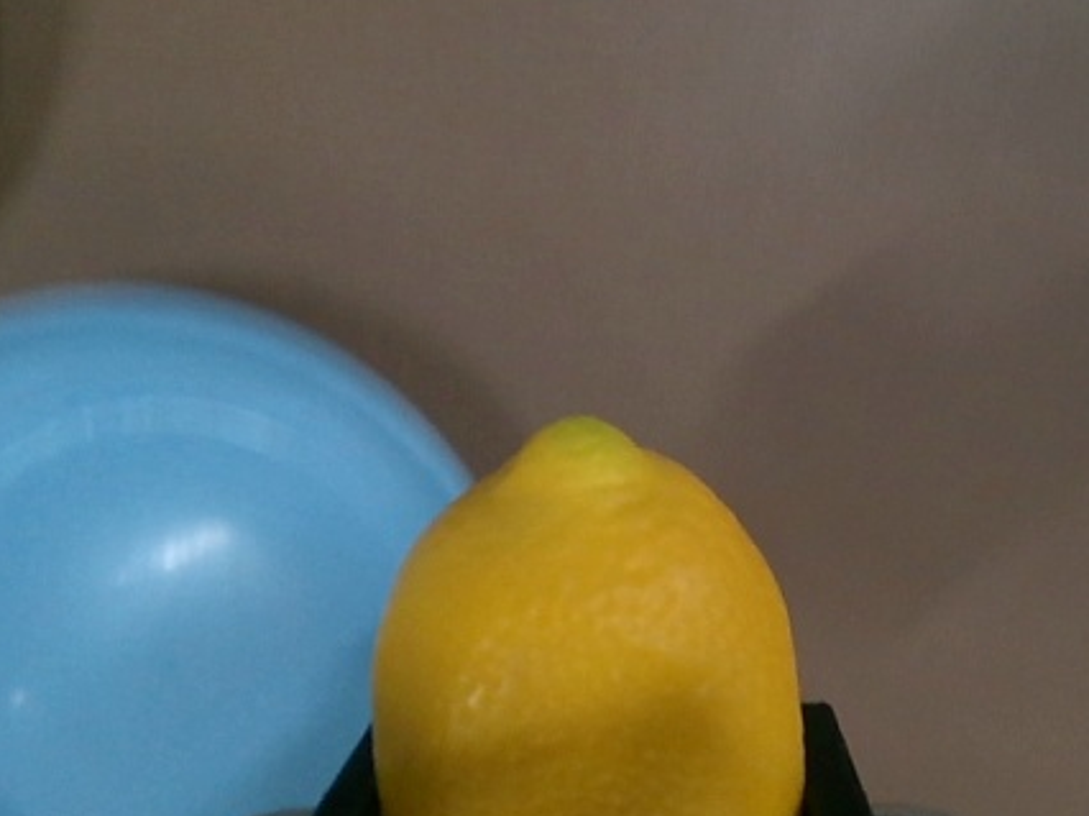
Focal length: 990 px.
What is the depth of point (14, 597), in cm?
23.4
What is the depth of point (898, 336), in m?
0.253
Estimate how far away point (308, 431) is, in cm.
23.4
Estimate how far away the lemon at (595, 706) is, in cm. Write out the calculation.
Real size ≈ 6.0 cm
Edges: (374, 706), (798, 706)
Size in the image = 798 - 374 = 424 px
Distance from the camera = focal length × real size / size in the image = 990 × 6.0 / 424 = 14.0 cm
